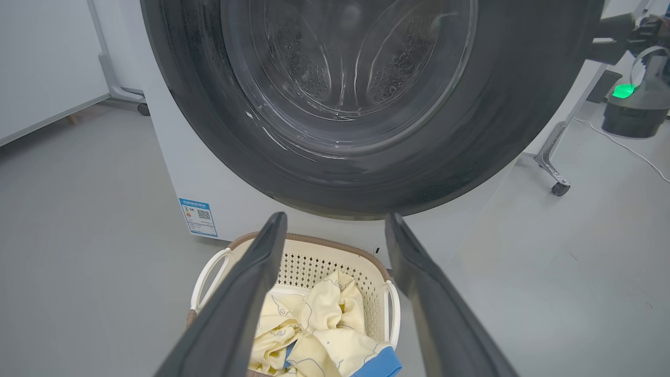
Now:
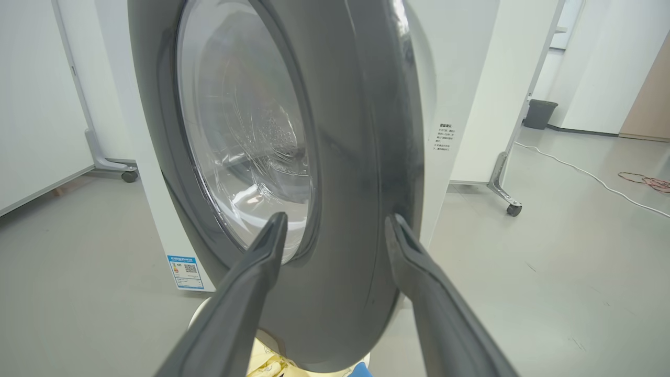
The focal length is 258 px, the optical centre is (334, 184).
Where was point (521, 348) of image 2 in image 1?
[554, 343]
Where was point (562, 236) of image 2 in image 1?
[610, 225]
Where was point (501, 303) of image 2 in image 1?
[537, 291]
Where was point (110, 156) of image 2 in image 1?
[125, 85]
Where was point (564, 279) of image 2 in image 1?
[608, 273]
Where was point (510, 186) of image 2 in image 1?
[560, 162]
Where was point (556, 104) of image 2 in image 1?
[620, 76]
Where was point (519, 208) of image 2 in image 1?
[566, 188]
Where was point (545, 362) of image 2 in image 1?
[580, 361]
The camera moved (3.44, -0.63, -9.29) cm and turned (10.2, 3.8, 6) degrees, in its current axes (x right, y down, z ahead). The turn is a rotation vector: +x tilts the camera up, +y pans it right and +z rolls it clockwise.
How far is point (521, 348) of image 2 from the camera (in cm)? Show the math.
Match in image 1: (554, 343)
Lens distortion: too large to triangulate
Depth by eye ≈ 57.6 cm
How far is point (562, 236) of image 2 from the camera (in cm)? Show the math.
Match in image 1: (610, 225)
Lens distortion: too large to triangulate
Depth by eye ≈ 98.9 cm
